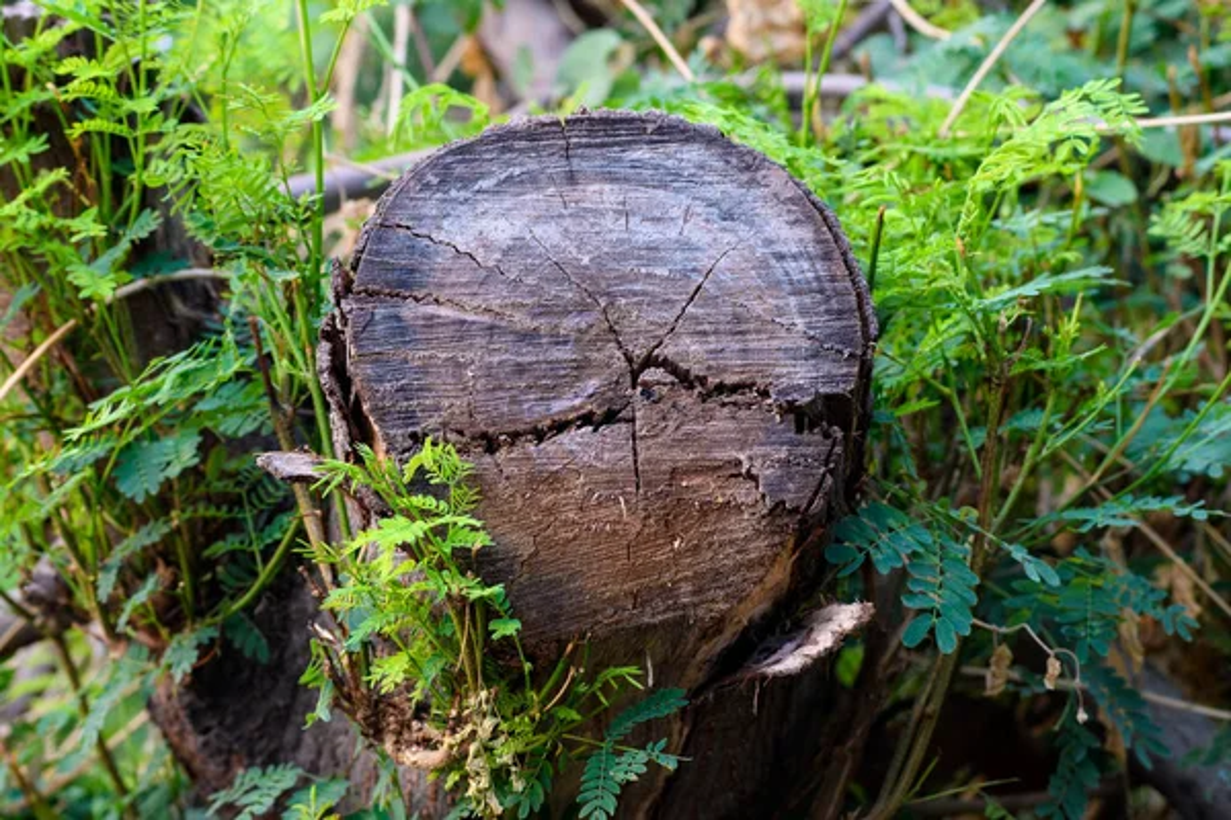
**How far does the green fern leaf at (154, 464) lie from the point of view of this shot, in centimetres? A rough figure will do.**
Estimated at 61 cm.

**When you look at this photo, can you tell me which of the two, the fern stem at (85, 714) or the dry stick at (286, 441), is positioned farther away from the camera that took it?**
The fern stem lies farther out.

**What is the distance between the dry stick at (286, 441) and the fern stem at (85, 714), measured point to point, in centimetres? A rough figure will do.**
About 21 cm apart.

